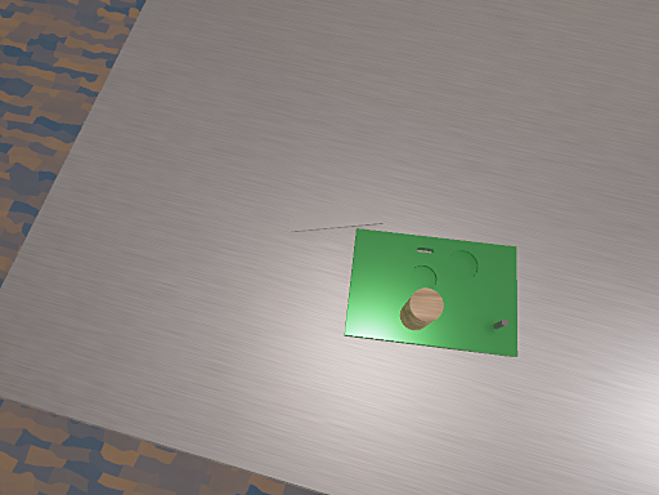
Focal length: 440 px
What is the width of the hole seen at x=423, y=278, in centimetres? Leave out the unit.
3
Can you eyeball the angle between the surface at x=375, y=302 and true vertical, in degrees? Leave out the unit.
90
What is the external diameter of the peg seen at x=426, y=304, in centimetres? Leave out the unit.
3
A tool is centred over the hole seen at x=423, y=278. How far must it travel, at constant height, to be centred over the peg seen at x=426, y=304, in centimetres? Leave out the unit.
4
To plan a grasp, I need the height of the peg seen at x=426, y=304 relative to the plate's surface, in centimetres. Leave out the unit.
6
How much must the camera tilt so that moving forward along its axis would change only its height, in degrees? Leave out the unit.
18
